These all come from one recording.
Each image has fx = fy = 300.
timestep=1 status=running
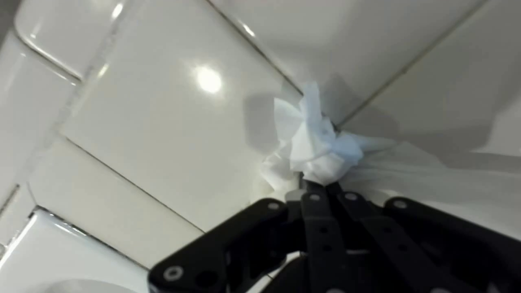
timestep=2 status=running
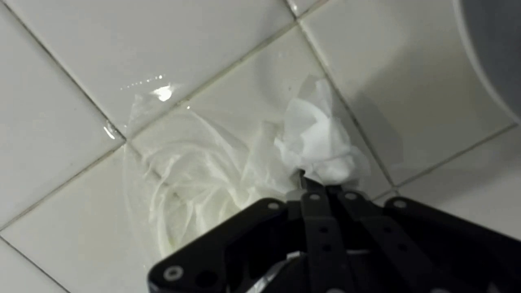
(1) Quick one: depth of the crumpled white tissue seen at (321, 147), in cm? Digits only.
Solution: 14.4
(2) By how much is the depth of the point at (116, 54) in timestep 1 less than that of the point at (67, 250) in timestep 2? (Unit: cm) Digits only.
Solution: 4.8
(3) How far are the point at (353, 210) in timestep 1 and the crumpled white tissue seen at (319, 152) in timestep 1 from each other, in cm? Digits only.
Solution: 3.5
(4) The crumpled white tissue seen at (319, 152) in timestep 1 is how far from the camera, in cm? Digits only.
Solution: 14.3
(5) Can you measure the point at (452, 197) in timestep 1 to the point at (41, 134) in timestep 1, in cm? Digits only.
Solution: 24.7
